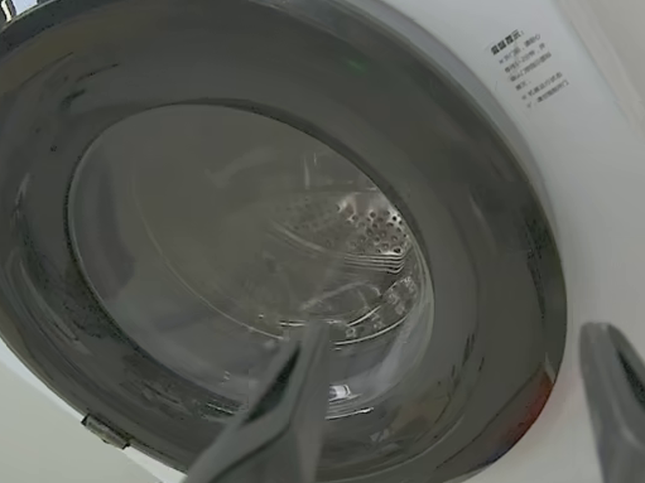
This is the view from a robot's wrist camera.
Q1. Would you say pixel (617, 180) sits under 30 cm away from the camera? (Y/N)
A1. N

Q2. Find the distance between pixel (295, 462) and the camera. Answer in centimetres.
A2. 9.2

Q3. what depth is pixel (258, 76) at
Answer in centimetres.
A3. 40.2

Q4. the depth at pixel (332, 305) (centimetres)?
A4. 57.2

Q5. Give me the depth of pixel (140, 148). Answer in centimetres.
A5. 51.3

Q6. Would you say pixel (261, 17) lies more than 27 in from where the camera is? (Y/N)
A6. N

